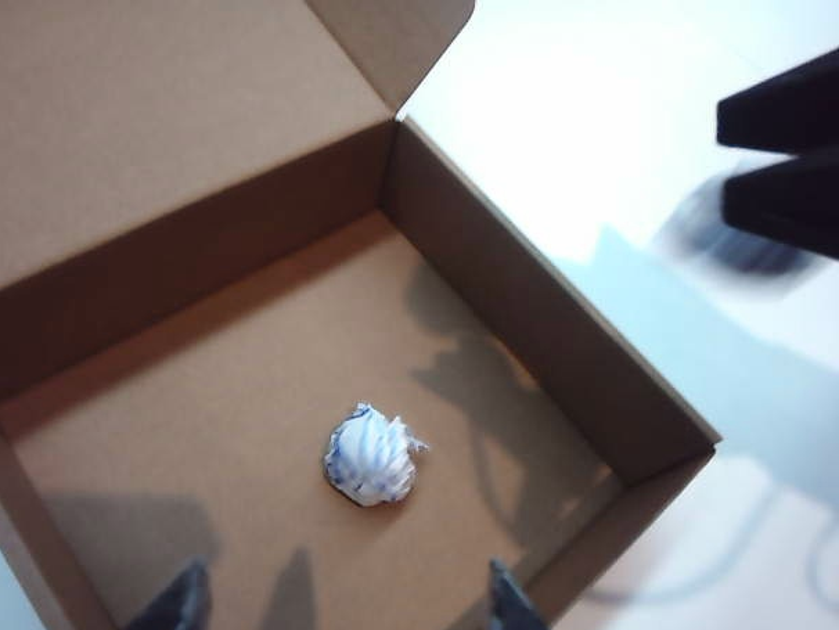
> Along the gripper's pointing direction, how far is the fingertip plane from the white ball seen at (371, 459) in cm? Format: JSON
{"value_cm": 12.0}
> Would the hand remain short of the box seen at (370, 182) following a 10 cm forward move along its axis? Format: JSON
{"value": true}
